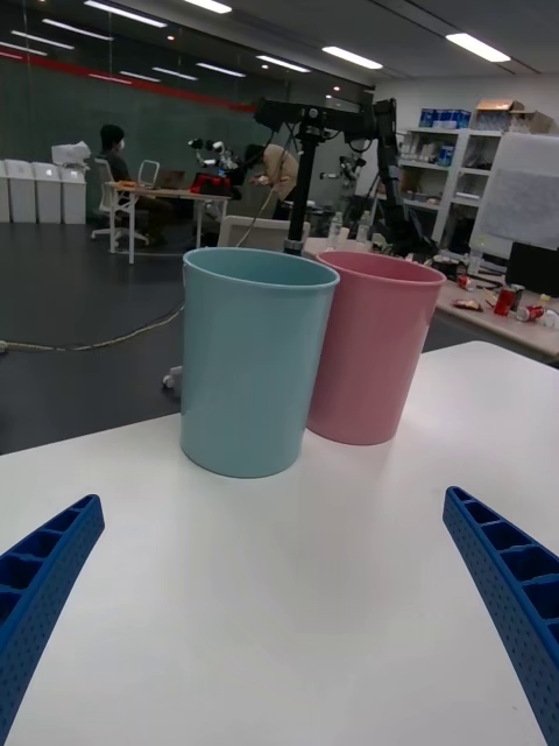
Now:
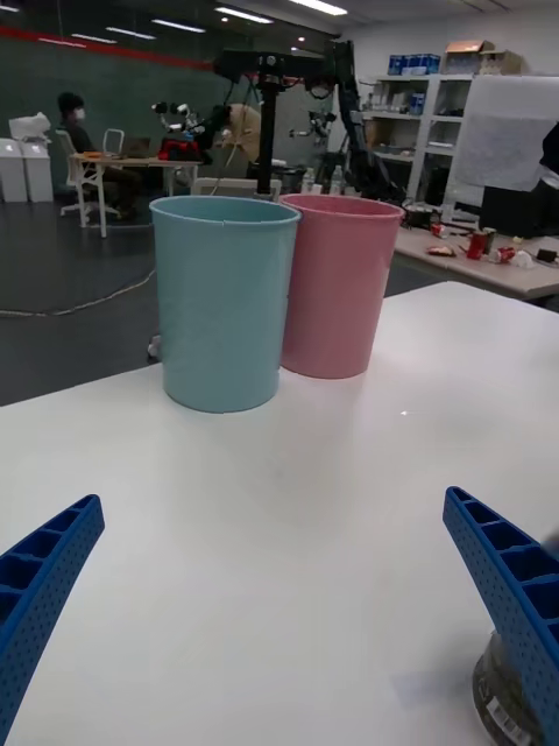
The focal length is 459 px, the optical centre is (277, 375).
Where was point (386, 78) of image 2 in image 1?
[416, 130]
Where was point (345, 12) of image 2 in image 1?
[380, 66]
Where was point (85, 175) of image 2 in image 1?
[119, 202]
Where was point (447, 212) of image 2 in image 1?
[474, 264]
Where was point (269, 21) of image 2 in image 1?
[307, 70]
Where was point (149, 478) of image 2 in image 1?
[159, 551]
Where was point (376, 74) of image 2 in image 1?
[407, 125]
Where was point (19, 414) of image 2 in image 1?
[27, 462]
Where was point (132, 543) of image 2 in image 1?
[134, 633]
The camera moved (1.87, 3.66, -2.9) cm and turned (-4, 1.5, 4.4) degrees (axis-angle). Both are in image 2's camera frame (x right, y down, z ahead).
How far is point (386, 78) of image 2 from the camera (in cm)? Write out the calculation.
Match in image 1: (416, 130)
Lens distortion: small
Corrected for the turn = (416, 130) rotated by (4, -1.5, -4.4) degrees = (387, 79)
Parallax in x = 387 − 386 = 1 px, too small to triangulate
Depth by eye ≈ 706.7 cm
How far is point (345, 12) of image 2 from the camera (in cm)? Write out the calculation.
Match in image 1: (380, 66)
Lens distortion: small
Corrected for the turn = (380, 66) rotated by (4, -1.5, -4.4) degrees = (346, 12)
Parallax in x = 346 − 345 = 1 px, too small to triangulate
Depth by eye ≈ 677.1 cm
